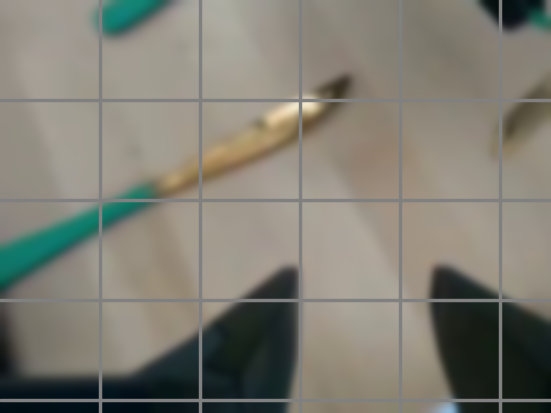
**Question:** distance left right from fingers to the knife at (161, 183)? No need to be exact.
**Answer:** 4 inches left.

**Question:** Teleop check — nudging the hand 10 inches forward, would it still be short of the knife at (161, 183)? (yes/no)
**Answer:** No.

